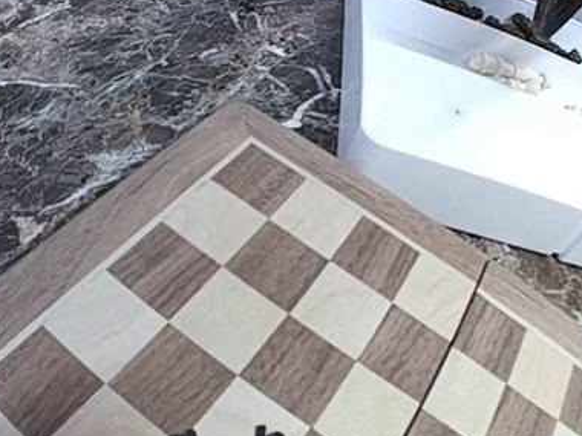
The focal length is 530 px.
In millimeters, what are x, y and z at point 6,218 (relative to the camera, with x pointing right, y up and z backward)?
(-122, -2, -204)

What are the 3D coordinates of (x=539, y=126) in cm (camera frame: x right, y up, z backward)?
(17.3, 5.9, -33.3)

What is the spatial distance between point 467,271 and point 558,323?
52mm

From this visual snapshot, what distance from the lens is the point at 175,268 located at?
185 millimetres

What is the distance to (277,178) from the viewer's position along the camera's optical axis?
0.226m

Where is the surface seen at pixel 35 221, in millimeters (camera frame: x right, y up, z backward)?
(-109, -3, -208)

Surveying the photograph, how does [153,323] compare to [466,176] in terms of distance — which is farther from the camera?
[466,176]

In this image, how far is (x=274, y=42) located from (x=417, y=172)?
151 mm

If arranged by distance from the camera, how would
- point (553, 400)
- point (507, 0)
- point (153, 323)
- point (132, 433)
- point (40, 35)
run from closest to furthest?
1. point (132, 433)
2. point (153, 323)
3. point (553, 400)
4. point (40, 35)
5. point (507, 0)

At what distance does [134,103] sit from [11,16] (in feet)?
0.395

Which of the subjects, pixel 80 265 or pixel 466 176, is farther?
pixel 466 176

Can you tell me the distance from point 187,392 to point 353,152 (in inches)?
5.36

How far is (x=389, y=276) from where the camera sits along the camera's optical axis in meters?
0.209

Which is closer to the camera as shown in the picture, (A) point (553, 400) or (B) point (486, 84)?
(A) point (553, 400)

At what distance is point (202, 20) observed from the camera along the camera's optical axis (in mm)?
331

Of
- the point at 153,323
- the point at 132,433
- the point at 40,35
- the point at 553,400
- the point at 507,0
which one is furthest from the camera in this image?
the point at 507,0

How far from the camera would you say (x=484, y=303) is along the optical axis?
213 millimetres

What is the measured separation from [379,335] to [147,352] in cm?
8.3

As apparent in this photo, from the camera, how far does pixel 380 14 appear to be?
37.0cm

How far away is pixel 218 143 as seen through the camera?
0.230 m

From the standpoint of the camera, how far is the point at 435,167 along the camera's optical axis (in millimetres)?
238

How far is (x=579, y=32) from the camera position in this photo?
43.4cm

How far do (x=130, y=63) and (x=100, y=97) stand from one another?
0.035 metres
